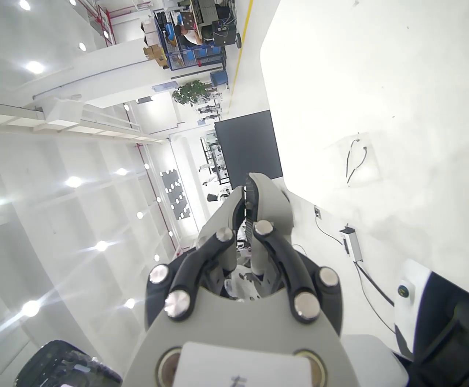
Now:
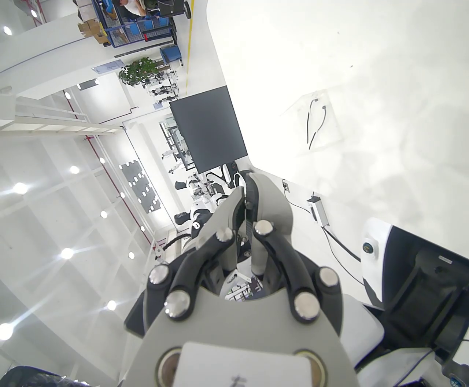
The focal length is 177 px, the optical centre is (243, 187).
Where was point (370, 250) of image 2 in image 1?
[406, 294]
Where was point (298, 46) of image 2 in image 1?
[343, 93]
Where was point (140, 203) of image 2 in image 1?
[172, 209]
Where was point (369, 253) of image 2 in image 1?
[404, 297]
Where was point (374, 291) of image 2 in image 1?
[405, 341]
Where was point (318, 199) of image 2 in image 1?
[353, 231]
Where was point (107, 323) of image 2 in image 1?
[123, 320]
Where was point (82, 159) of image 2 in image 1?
[130, 163]
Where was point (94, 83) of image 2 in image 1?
[150, 99]
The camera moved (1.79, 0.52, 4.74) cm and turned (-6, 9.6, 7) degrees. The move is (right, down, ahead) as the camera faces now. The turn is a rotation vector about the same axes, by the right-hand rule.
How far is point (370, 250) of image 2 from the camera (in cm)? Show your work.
In image 1: (406, 294)
Lens distortion: too large to triangulate
Depth by eye ≈ 72.6 cm
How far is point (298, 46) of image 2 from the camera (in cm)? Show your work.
In image 1: (343, 93)
Lens distortion: too large to triangulate
Depth by eye ≈ 29.2 cm
